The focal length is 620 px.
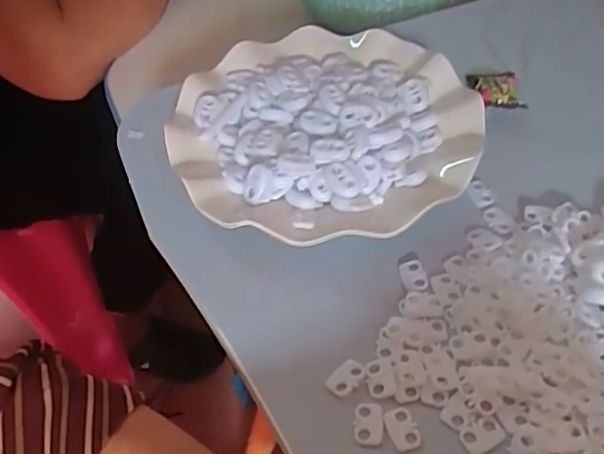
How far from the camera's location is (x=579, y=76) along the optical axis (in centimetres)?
41.1

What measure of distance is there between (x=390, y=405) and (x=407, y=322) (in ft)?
0.135

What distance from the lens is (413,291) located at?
30.6 cm

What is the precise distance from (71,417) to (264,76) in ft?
0.733

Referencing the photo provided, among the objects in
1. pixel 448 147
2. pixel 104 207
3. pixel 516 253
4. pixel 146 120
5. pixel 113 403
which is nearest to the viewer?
pixel 113 403

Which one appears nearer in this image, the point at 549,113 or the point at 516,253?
the point at 516,253

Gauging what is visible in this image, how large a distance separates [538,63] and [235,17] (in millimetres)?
388

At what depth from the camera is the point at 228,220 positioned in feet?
1.038

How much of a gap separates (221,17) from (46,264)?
0.432 metres

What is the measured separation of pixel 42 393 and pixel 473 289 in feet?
0.660

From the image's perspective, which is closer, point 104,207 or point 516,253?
point 516,253

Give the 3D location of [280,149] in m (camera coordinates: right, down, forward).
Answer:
(-0.012, -0.042, 0.340)

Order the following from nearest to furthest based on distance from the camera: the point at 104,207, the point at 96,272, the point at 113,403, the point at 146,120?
1. the point at 113,403
2. the point at 146,120
3. the point at 104,207
4. the point at 96,272

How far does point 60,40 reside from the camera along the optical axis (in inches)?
22.81

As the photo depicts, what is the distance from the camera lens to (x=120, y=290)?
934mm

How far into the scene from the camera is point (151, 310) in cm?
95.8

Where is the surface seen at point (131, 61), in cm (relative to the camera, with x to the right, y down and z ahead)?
(-16.5, -16.1, 60.6)

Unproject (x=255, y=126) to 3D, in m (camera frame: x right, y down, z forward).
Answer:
(-0.027, -0.059, 0.365)

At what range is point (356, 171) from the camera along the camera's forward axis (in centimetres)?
32.9

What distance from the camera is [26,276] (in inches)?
34.78

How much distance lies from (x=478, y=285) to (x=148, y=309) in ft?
2.412

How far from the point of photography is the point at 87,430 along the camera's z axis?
25.1 cm

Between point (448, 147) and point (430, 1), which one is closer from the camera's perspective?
point (448, 147)
